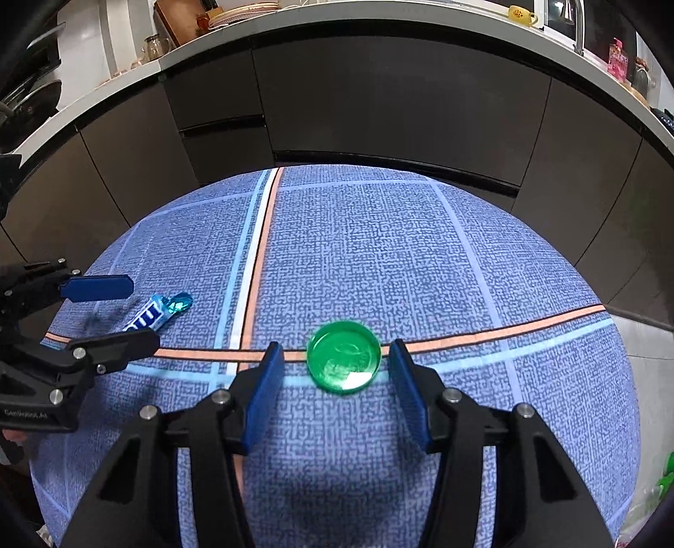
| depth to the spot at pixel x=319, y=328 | 14cm |
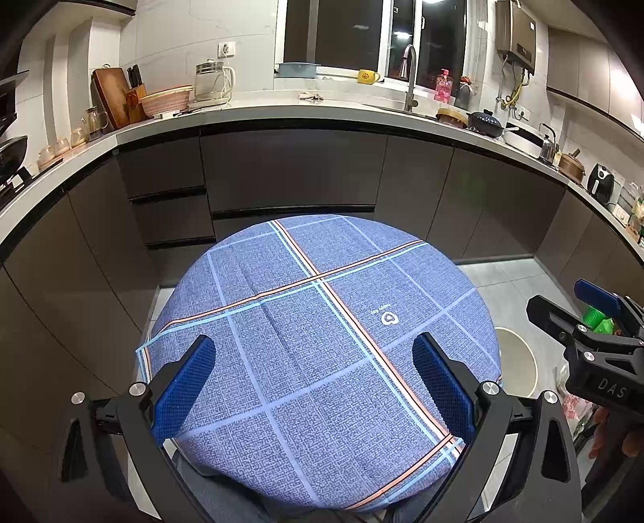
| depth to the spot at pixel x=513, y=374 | 43cm |
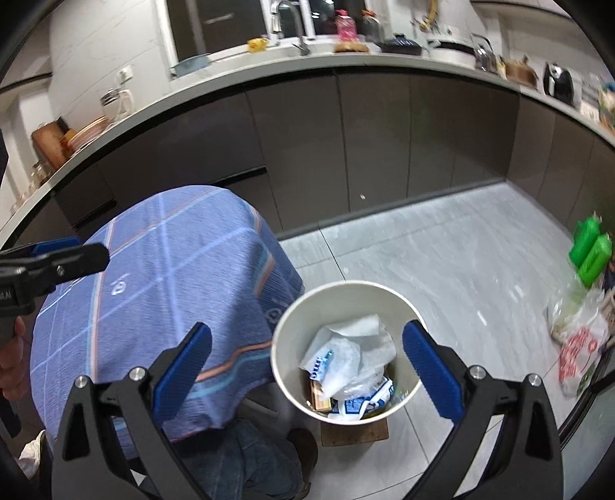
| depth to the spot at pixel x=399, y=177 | 105cm |
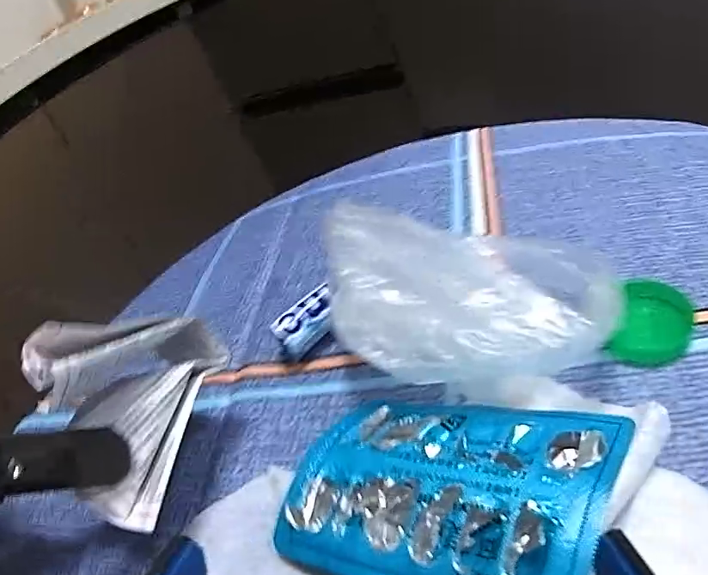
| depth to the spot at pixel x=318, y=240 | 29cm |
